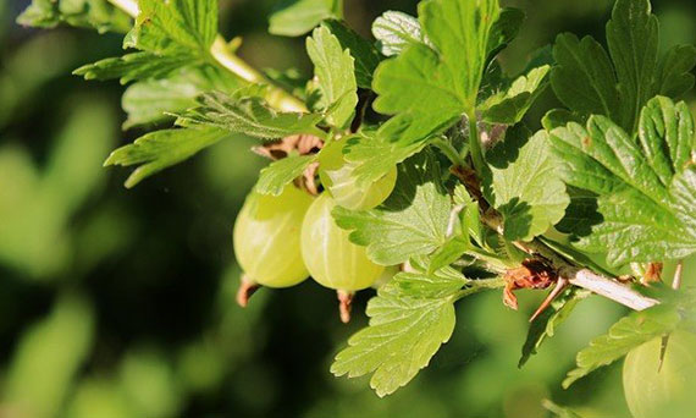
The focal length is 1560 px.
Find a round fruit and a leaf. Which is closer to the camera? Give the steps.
Round fruit: pixel (271, 237), depth ≈ 31.1 cm
Leaf: pixel (248, 117), depth ≈ 26.4 cm
Depths: 26.4 < 31.1
Closer: leaf
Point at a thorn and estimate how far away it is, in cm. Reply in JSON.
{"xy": [550, 297], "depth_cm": 26.8}
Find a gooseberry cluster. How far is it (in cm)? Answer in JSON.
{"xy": [309, 234], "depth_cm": 29.4}
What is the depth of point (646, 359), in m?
0.273
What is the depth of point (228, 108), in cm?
26.3
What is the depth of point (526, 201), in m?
0.262
